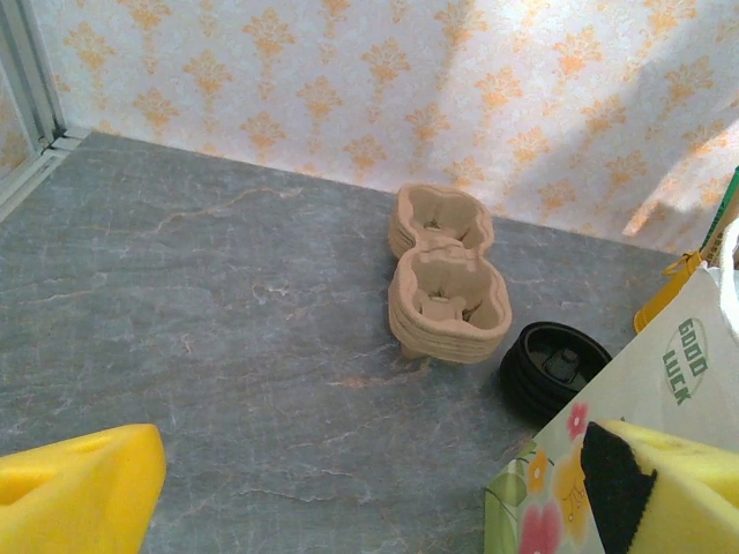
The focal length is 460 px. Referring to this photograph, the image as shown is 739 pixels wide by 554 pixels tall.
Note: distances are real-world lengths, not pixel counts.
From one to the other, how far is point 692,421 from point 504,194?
20.74 inches

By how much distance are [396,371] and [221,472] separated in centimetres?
17.9

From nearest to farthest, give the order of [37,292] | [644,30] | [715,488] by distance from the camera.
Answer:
[715,488] → [37,292] → [644,30]

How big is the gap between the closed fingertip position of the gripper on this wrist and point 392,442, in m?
0.31

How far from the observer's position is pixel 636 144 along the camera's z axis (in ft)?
1.97

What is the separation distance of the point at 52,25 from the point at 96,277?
0.33 meters

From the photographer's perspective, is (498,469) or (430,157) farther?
(430,157)

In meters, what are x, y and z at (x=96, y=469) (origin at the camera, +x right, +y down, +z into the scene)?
(-0.044, 0.032, 0.074)

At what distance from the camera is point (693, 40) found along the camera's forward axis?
50.8 centimetres

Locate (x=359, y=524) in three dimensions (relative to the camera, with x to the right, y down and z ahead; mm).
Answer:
(-3, 184, 337)

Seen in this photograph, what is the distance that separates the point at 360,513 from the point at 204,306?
0.24 meters

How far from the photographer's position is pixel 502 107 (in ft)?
1.89

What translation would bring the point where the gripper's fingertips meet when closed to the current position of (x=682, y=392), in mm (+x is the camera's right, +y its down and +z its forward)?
(128, 12, 88)

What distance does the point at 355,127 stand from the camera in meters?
0.60

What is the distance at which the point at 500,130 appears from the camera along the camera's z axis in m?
0.60

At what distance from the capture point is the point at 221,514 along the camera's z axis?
322 millimetres

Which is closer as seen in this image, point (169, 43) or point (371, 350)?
point (371, 350)

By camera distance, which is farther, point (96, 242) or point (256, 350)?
point (96, 242)

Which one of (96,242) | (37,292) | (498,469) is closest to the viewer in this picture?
(498,469)

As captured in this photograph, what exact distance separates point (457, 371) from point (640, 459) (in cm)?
38.6

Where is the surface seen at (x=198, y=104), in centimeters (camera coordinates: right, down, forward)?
(-21.8, -22.8, 59.3)

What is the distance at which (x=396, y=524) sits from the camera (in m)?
0.34

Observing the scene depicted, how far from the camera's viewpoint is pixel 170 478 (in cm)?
33.2

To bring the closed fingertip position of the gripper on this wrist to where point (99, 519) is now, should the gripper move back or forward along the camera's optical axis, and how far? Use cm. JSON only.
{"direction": "back", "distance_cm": 1.9}

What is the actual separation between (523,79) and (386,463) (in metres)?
0.47

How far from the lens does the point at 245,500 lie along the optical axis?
33.2 centimetres

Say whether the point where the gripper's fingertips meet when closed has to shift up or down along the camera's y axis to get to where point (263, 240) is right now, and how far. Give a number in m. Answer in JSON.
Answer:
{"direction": "up", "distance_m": 0.078}
